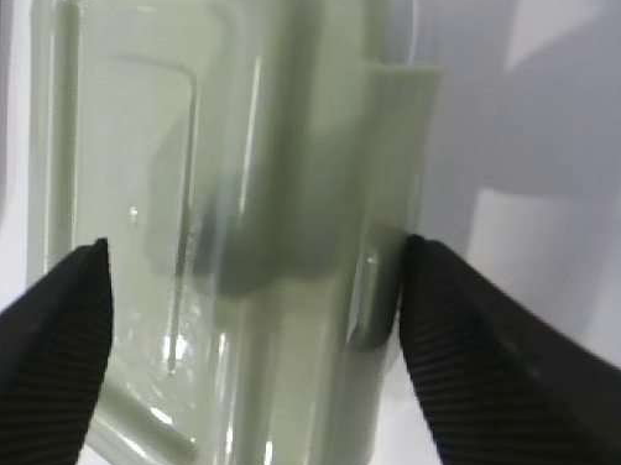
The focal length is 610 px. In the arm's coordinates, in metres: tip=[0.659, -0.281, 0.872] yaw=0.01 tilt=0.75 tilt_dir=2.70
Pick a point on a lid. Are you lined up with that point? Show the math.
Lid: at (222, 118)
Spot straight below the gripper: (252, 279)
Error right in the image ≈ 0.000 m
Error up in the image ≈ 0.033 m
Image right, in the arm's axes = (cos(yaw), sin(yaw)) = (cos(0.01), sin(0.01)) = (1.000, 0.010)
Image up, in the arm's axes = (-sin(yaw), cos(yaw)) = (-0.010, 1.000)
Move = error right × image right + error up × image up = 0.000 × (1.000, 0.010) + 0.033 × (-0.010, 1.000) = (0.000, 0.033) m
New position = tip + move = (0.659, -0.281) + (0.000, 0.033) = (0.659, -0.248) m
Distance to move = √(0.000² + 0.033²) = 0.033 m
Lined up (within 0.02 m)? 0.033 ≥ 0.02, so no
